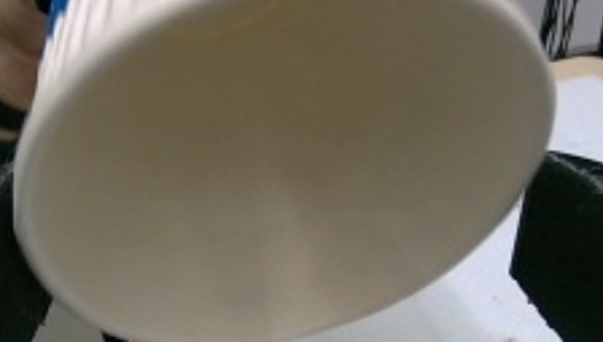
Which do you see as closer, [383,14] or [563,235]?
[383,14]

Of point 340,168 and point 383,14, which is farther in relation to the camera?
point 340,168

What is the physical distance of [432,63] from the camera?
0.276 feet

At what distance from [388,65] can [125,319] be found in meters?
0.068

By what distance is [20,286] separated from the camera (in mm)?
84

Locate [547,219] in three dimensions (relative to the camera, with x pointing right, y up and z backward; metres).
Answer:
(0.042, -0.008, -0.104)

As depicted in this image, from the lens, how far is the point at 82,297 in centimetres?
8.6

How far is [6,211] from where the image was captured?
8.0 centimetres

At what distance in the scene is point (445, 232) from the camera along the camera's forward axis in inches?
4.39

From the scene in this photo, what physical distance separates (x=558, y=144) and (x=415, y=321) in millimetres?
269

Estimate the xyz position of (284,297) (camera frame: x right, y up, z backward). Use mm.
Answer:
(-4, -26, -117)

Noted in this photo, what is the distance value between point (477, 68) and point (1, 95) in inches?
10.80

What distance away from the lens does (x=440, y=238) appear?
11.3cm

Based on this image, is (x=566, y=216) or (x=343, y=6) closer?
(x=343, y=6)

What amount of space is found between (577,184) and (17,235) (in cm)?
8.6

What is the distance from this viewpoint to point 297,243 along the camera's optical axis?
0.372 ft

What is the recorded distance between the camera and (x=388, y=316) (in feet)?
1.246
